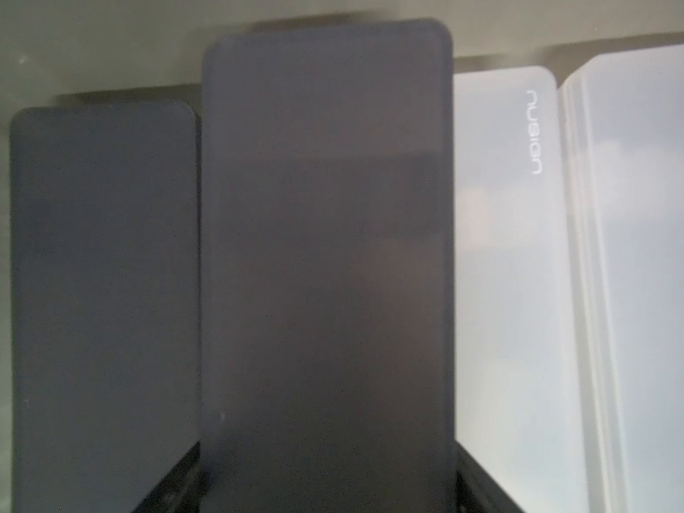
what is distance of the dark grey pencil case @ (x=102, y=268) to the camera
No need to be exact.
approximately 10 cm
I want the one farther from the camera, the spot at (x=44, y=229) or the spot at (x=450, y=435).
the spot at (x=44, y=229)
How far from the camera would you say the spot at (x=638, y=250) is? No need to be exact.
approximately 10 cm
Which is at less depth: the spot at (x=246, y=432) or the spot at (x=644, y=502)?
the spot at (x=246, y=432)
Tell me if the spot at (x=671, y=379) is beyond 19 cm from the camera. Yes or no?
no
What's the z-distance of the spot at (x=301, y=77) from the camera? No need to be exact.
approximately 8 cm
